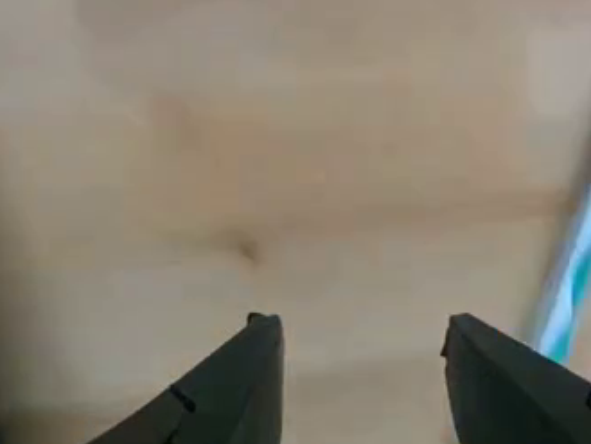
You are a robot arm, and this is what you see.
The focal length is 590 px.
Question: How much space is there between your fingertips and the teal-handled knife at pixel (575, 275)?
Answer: 9 cm

